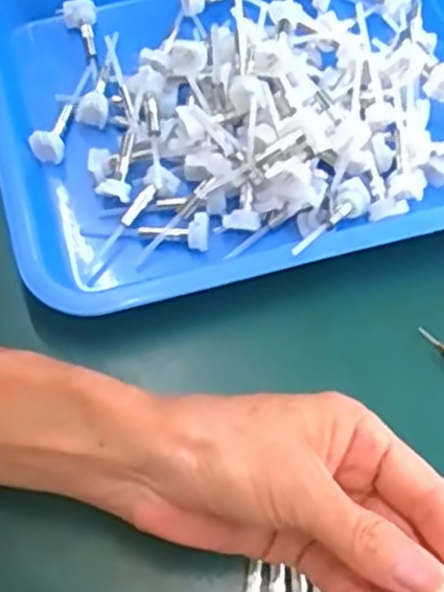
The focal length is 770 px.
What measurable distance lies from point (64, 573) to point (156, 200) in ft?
0.609

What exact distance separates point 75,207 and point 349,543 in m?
0.226

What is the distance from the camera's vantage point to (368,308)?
0.380 m

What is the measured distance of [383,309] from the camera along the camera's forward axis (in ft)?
1.245

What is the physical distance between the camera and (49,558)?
320 millimetres

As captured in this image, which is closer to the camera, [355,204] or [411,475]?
[411,475]

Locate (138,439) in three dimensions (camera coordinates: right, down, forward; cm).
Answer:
(-2.9, 5.0, 26.4)

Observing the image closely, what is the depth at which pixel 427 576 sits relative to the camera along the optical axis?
0.256 m

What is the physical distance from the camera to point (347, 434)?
0.279m

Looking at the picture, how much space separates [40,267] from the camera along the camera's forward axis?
0.352 m

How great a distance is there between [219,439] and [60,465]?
6.4cm

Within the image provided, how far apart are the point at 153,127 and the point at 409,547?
24.1cm

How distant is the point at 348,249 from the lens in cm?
36.9

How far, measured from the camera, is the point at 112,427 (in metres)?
0.273

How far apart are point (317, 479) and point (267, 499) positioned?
1.8 centimetres

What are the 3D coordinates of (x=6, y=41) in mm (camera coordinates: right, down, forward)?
(-120, -140, 429)

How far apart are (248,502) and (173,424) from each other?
36mm

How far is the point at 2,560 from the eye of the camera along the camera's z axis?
317 millimetres

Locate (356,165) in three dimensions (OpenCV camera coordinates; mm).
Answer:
(66, -64, 394)
